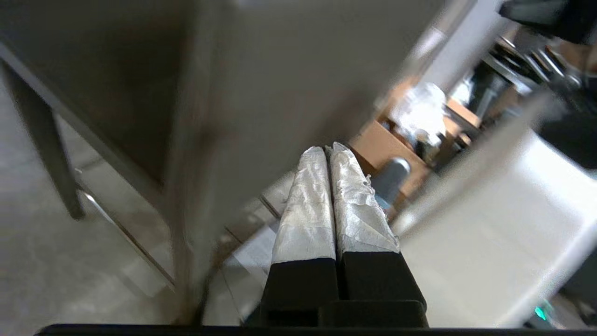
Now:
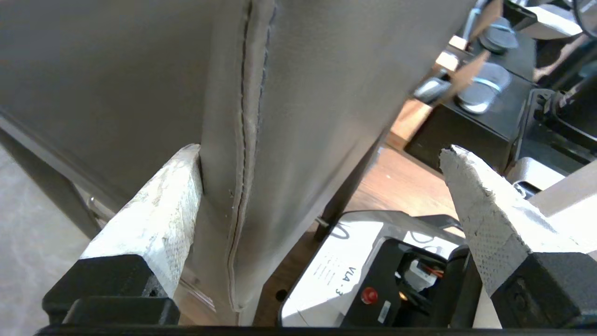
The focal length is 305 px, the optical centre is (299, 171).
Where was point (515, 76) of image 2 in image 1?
hidden
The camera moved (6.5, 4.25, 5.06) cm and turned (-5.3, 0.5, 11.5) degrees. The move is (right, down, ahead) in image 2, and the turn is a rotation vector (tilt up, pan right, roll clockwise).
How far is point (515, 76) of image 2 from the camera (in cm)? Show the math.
Match in image 1: hidden, so can't triangulate
Depth by eye ≈ 101.2 cm
